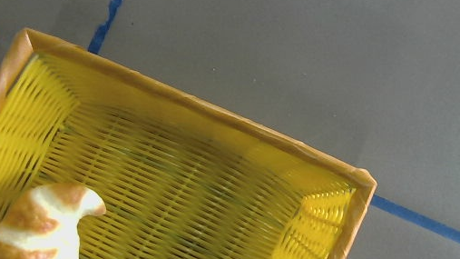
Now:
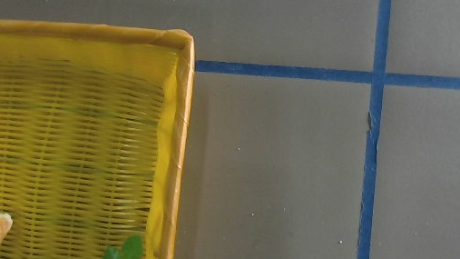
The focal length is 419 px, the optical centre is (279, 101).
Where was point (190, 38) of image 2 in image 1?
[374, 183]
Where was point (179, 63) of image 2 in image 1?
[354, 199]
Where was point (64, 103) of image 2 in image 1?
[200, 176]
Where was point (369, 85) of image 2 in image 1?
out of view
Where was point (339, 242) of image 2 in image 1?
out of view
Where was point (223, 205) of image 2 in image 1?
out of view
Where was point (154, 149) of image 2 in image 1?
[270, 248]
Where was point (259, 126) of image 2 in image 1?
[372, 258]
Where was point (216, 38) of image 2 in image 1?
[360, 163]
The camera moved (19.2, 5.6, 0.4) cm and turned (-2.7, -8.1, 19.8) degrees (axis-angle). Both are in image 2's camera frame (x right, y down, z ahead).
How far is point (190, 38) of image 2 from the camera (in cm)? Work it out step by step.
Match in image 1: (374, 183)
Lens distortion: small
With the camera's turn undone = (374, 183) rotated by (2.7, 8.1, -19.8) degrees = (457, 118)
Disparity in x = 457 - 190 = 267 px
Pixels from centre = 457 - 279 = 178 px
Depth = (focal length * move right - pixels from centre * move ahead) / disparity = (419 * 19.2 - 178 * 0.4) / 267 = (8044.8 - 71.2) / 267 = 7973.6 / 267 = 29.9 cm
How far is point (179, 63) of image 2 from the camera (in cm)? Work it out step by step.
Match in image 1: (354, 199)
Lens distortion: small
With the camera's turn undone = (354, 199) rotated by (2.7, 8.1, -19.8) degrees = (442, 140)
Disparity in x = 442 - 179 = 263 px
Pixels from centre = 442 - 279 = 163 px
Depth = (focal length * move right - pixels from centre * move ahead) / disparity = (419 * 19.2 - 163 * 0.4) / 263 = (8044.8 - 65.2) / 263 = 7979.6 / 263 = 30.3 cm
